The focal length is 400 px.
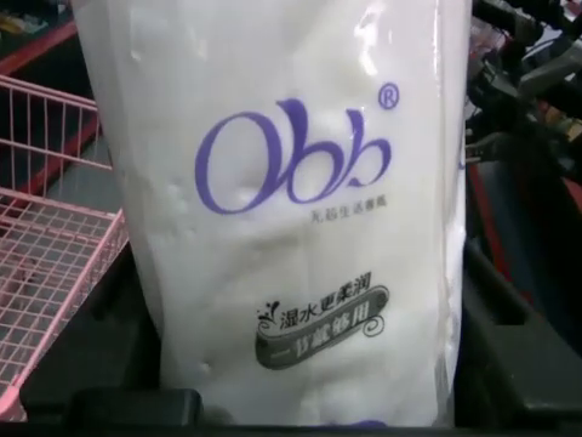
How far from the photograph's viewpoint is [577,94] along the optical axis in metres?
0.85

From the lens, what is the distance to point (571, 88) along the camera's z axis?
0.85 metres

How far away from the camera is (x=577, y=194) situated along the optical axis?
1.20 m

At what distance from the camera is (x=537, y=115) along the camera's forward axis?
1.05 metres

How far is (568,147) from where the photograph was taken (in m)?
0.95

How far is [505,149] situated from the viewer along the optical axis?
1175 mm

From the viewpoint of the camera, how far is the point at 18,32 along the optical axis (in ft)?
3.51

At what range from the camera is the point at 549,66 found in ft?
2.67

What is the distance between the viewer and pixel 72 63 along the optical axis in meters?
1.28
